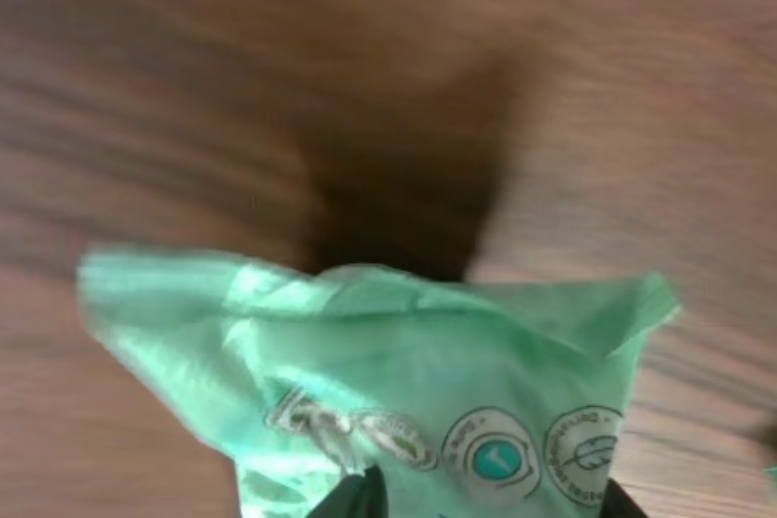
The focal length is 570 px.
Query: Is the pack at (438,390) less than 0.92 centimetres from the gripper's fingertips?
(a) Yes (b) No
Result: b
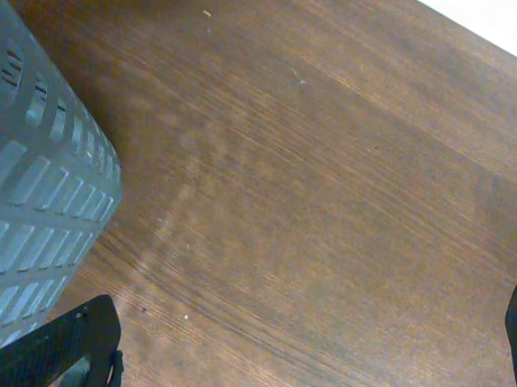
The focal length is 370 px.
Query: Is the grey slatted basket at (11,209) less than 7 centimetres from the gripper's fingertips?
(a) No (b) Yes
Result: a
